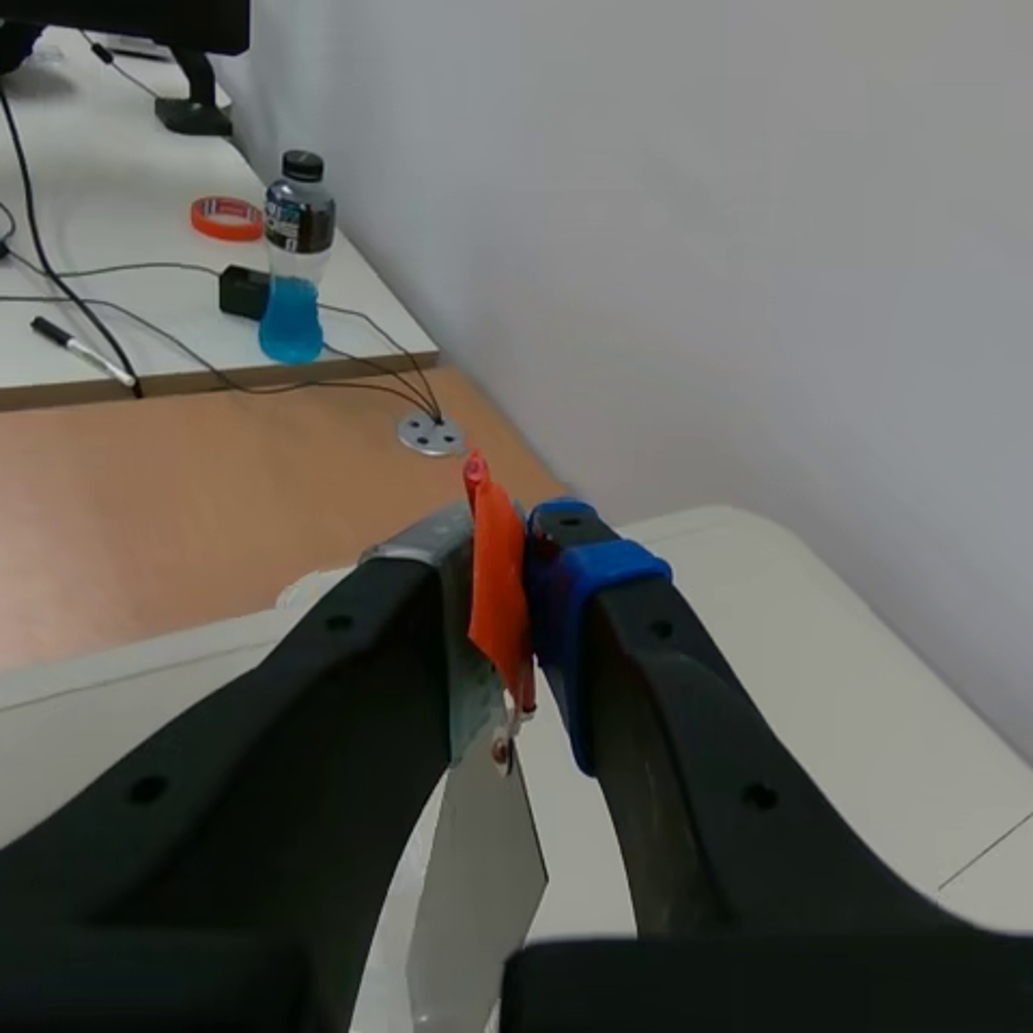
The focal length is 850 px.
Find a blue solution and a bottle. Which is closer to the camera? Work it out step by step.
Blue solution: at (289, 328), depth: about 91.9 cm
Bottle: at (300, 205), depth: about 81.7 cm
Compare the depths: 81.7 < 91.9
Answer: bottle
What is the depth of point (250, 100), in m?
1.379
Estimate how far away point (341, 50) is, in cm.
110.3
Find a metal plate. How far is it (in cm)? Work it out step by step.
Location: (425, 435)
Endpoints: (399, 425), (464, 445)
Apparent size = sqrt((464 - 399)^2 + (445 - 425)^2) = 68 px
Real size: about 7.4 cm
Distance = focal length * real size / apparent size = 850 * 7.4 / 68 = 92.5 cm
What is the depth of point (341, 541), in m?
0.762
